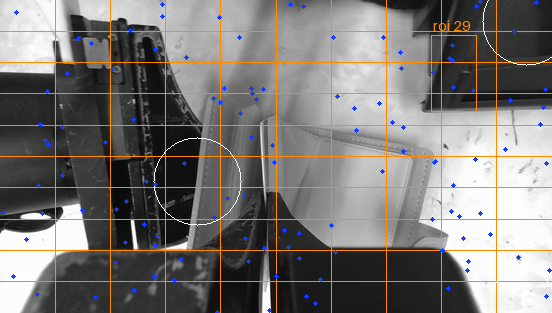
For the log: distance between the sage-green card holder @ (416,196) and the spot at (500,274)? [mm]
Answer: 67 millimetres
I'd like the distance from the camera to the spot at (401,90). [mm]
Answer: 178 millimetres
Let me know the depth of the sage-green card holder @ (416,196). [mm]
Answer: 172 millimetres
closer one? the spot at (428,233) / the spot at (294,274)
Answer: the spot at (294,274)
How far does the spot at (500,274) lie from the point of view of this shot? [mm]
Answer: 167 millimetres
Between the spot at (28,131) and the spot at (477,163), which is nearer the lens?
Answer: the spot at (28,131)
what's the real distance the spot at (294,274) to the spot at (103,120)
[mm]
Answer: 96 millimetres
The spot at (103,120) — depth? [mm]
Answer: 99 millimetres
